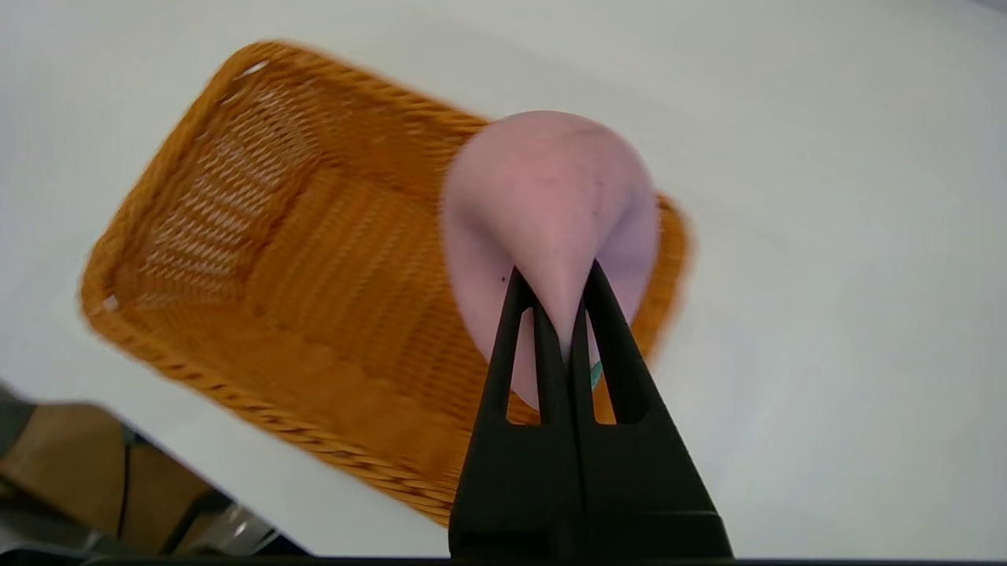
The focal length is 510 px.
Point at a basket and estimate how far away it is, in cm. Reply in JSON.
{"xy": [260, 259], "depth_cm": 35.3}
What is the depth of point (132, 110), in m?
0.404
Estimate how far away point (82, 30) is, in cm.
43.4
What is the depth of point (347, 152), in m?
0.351
